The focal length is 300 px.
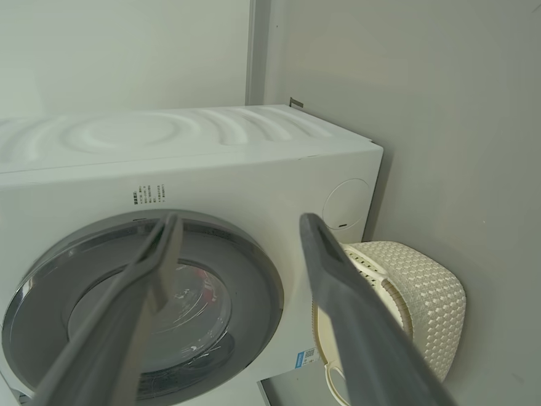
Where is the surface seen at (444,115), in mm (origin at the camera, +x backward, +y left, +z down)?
(-468, -250, -128)

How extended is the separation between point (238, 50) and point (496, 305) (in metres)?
0.81

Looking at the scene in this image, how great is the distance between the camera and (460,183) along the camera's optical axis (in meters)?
0.45

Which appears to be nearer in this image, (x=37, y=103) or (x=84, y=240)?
(x=84, y=240)

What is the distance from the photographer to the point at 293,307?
617mm

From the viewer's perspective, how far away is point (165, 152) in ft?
1.38

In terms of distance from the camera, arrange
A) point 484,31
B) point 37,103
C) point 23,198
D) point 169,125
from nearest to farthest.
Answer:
1. point 23,198
2. point 484,31
3. point 169,125
4. point 37,103

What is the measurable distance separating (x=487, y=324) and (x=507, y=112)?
0.27m

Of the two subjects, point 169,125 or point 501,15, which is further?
point 169,125

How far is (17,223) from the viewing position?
0.34 m

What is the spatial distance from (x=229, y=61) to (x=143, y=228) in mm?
656

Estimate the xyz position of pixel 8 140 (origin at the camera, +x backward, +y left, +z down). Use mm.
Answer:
(-436, 430, -103)

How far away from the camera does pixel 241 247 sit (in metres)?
0.45

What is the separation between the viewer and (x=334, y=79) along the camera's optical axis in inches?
28.21

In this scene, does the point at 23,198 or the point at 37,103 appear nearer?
the point at 23,198

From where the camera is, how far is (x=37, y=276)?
354 millimetres

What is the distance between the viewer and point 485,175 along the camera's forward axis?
0.42 metres

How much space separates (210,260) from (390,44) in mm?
485

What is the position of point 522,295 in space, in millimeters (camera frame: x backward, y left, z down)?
(-384, -292, 107)

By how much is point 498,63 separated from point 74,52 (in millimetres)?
861

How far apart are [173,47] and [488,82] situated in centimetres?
71.3

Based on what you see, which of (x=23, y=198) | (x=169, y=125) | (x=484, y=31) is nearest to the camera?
(x=23, y=198)

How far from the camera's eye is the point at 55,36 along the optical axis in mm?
661
